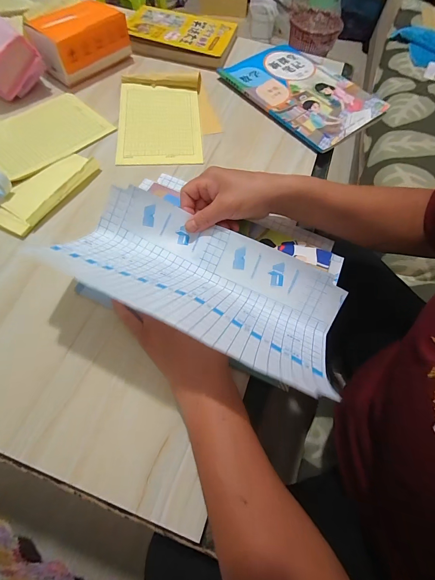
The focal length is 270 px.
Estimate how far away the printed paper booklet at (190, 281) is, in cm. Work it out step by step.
Edge pixels: (36, 253), (335, 388)
Actual size ~ 32.2 cm
Apparent size = sqrt((335 - 36)**2 + (388 - 253)**2) = 328 px
Distance = focal length * actual size / apparent size = 270 * 32.2 / 328 = 26.5 cm
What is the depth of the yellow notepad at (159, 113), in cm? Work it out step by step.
Edge pixels: (160, 74), (160, 165)
Actual size ~ 14.7 cm
Apparent size = 165 - 74 = 91 px
Distance = focal length * actual size / apparent size = 270 * 14.7 / 91 = 43.6 cm
